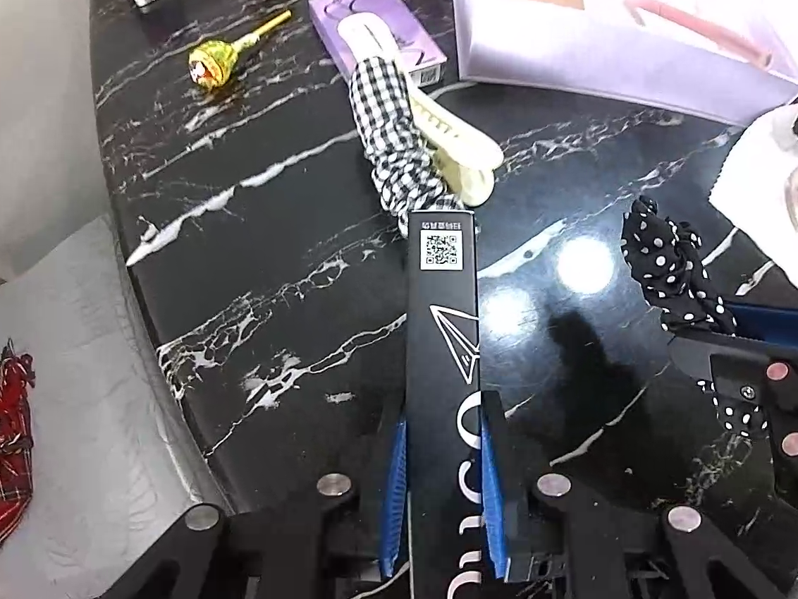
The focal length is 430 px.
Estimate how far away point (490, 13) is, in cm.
17.1
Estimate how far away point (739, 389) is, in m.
0.108
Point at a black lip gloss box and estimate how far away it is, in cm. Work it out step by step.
Position in the image: (442, 325)
Edges: (407, 424), (479, 421)
Span in the image = √((479 − 407)² + (424 − 421)²) = 72 px
True span ≈ 1.8 cm
Depth = focal length × true span / span in the image = 430 × 1.8 / 72 = 10.8 cm
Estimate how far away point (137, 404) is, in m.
0.408
